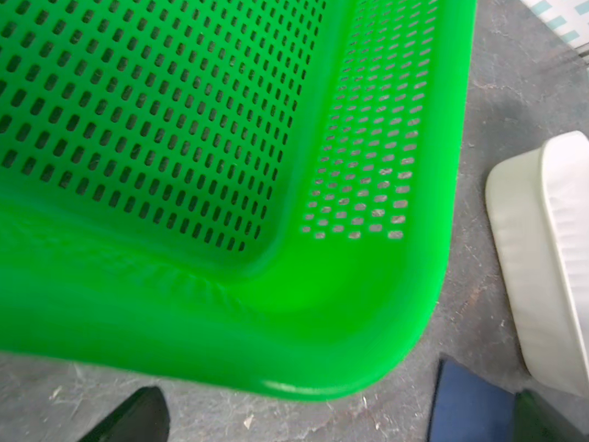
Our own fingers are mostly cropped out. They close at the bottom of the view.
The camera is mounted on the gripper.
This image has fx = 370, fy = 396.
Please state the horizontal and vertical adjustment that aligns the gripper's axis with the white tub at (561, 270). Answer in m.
right 0.195, then down 0.101
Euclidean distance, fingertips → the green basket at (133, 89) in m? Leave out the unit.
0.165
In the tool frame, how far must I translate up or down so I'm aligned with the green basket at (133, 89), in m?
up 0.053
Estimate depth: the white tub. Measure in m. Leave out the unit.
0.312
